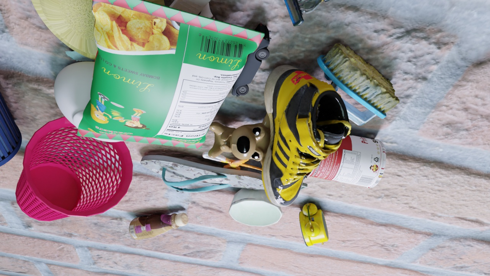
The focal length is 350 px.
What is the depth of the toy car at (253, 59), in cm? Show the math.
Opposite edges: (265, 25), (238, 96)
True size parallel to the image plane ≈ 10.9 cm
Size in the image = √((265 − 238)² + (96 − 25)²) = 76 px
Depth = focal length × true size ÷ size in the image = 350 × 10.9 ÷ 76 = 50.2 cm
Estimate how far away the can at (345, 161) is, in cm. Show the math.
Opposite edges: (321, 160), (383, 172)
True size parallel to the image plane ≈ 11.0 cm
Size in the image = √((383 − 321)² + (172 − 160)²) = 63 px
Depth = focal length × true size ÷ size in the image = 350 × 11.0 ÷ 63 = 61.1 cm
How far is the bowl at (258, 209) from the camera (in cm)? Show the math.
Opposite edges: (229, 211), (281, 211)
True size parallel to the image plane ≈ 11.8 cm
Size in the image = 281 − 229 = 52 px
Depth = focal length × true size ÷ size in the image = 350 × 11.8 ÷ 52 = 79.4 cm
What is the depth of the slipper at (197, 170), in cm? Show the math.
Opposite edges: (141, 164), (263, 184)
True size parallel to the image plane ≈ 25.6 cm
Size in the image = √((263 − 141)² + (184 − 164)²) = 124 px
Depth = focal length × true size ÷ size in the image = 350 × 25.6 ÷ 124 = 72.3 cm
